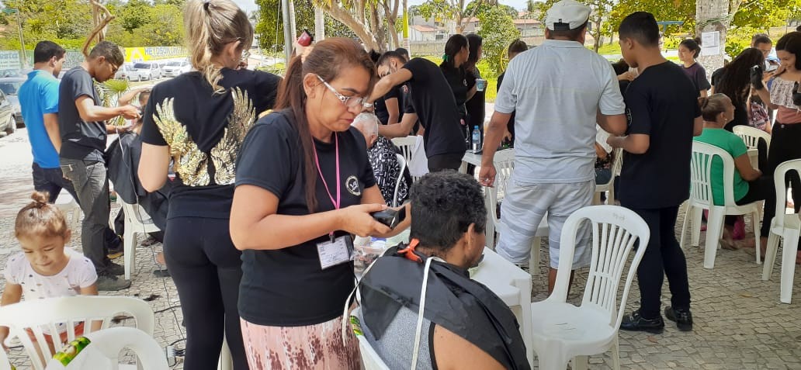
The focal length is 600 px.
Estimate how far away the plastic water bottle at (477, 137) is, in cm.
544.7
